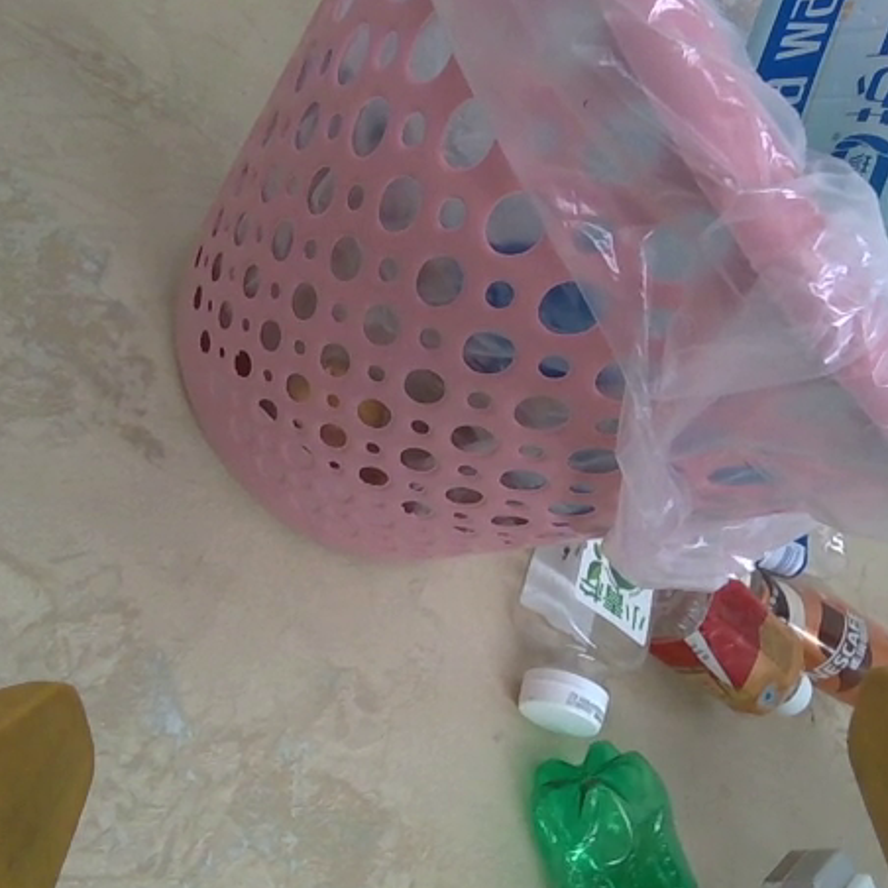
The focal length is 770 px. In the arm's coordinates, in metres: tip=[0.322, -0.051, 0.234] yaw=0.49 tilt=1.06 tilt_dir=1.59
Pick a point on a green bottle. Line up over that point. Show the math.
Green bottle: at (610, 847)
Spot straight below the gripper: (38, 748)
Error right in the picture ~ 0.234 m
Error up in the picture ~ -0.035 m
Picture right, in the arm's axes = (cos(yaw), sin(yaw)) = (cos(0.49), sin(0.49)) = (0.882, 0.471)
Picture up, in the arm's axes = (-sin(yaw), cos(yaw)) = (-0.471, 0.882)
Move = error right * picture right + error up * picture up = 0.234 * (0.882, 0.471) + (-0.035) * (-0.471, 0.882) = (0.223, 0.079) m
New position = tip + move = (0.322, -0.051) + (0.223, 0.079) = (0.545, 0.028) m
Distance to move = sqrt(0.223**2 + 0.079**2) = 0.237 m
Already lined up (within 0.02 m)? 0.237 >= 0.02, so no
